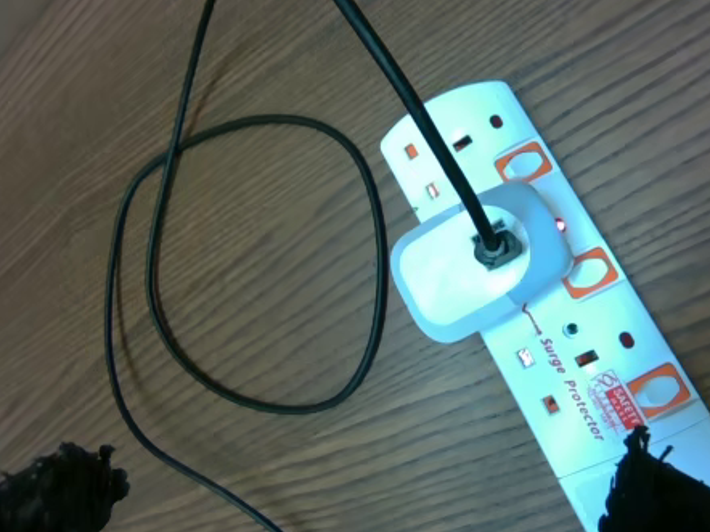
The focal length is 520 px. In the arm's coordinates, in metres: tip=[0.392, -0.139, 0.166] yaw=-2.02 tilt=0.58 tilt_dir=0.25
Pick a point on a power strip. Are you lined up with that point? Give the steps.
Power strip: pixel (590, 368)
Spot straight below the gripper: (494, 364)
Error right in the picture ≈ 0.039 m
Error up in the picture ≈ 0.001 m
Picture right, in the arm's axes = (cos(yaw), sin(yaw)) = (cos(-2.02), sin(-2.02)) = (-0.434, -0.901)
Picture up, in the arm's axes = (-sin(yaw), cos(yaw)) = (0.901, -0.434)
Move = error right * picture right + error up * picture up = 0.039 * (-0.434, -0.901) + 0.001 * (0.901, -0.434) = (-0.016, -0.036) m
New position = tip + move = (0.392, -0.139) + (-0.016, -0.036) = (0.376, -0.175) m
Distance to move = sqrt((-0.016)^2 + (-0.036)^2) = 0.039 m
Lined up (within 0.02 m)? 0.039 >= 0.02, so no
